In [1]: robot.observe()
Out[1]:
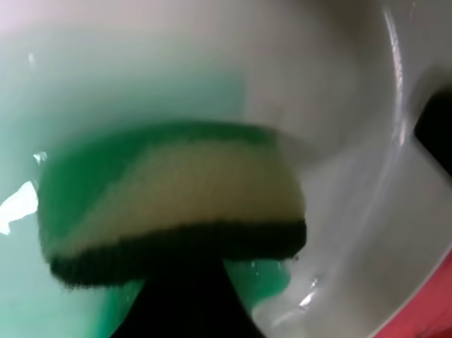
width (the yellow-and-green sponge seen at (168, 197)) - 30 millimetres
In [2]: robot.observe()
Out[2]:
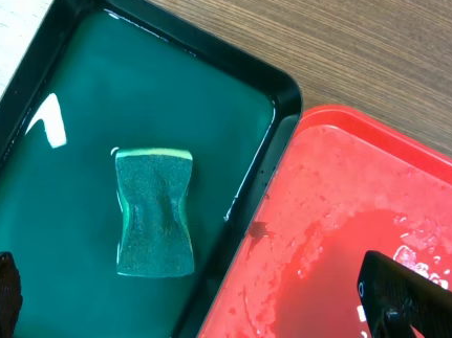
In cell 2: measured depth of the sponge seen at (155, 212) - 240 millimetres
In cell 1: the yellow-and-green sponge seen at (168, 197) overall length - 62 millimetres
